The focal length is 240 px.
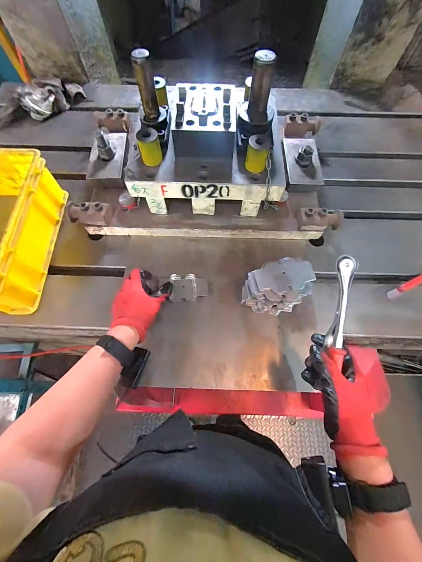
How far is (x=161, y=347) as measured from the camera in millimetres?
490

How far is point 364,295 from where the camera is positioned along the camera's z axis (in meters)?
0.577

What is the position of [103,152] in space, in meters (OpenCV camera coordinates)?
(-0.267, -0.319, 0.606)

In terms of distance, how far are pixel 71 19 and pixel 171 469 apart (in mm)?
1310

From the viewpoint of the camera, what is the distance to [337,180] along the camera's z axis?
0.789 meters

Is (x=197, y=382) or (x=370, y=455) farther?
(x=197, y=382)

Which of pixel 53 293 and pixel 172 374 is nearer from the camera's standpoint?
pixel 172 374

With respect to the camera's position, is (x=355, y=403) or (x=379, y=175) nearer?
(x=355, y=403)

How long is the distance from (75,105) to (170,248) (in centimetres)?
69.3

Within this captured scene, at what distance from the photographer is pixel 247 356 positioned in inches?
19.21

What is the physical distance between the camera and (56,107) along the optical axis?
0.822 metres

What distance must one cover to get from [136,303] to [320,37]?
1.515 m

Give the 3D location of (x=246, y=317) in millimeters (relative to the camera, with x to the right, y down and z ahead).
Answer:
(75, 77, 518)

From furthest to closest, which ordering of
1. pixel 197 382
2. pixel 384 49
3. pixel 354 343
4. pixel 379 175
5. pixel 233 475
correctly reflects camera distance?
pixel 384 49, pixel 379 175, pixel 354 343, pixel 197 382, pixel 233 475

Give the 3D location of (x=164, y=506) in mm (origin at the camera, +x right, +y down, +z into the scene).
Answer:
(-38, 183, 198)

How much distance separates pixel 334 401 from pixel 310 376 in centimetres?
7.1

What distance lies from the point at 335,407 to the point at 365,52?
1234 mm

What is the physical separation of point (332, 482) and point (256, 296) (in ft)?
0.902

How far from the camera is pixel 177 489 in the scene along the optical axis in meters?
0.217

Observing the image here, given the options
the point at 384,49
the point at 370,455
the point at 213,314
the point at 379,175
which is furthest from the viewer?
the point at 384,49

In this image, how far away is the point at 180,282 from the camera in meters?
0.538

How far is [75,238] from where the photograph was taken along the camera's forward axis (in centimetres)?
58.9

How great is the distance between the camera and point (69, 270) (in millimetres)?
568
